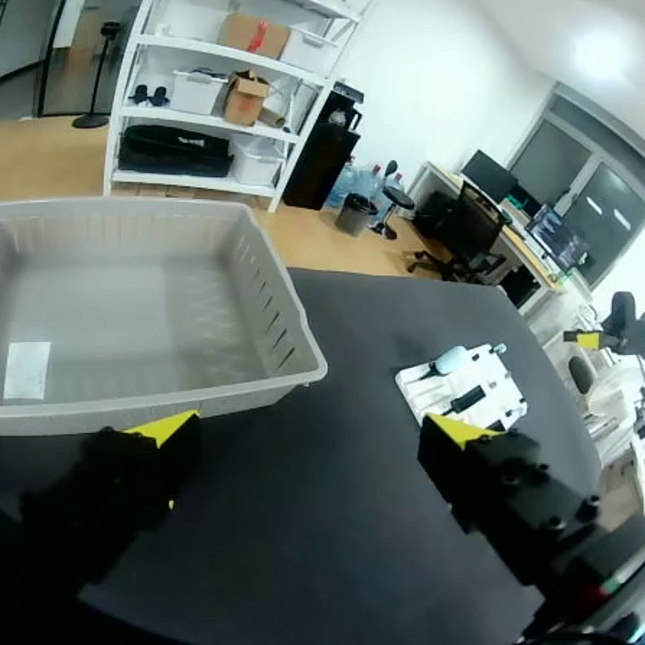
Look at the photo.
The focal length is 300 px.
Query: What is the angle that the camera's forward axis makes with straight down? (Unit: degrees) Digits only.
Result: 49
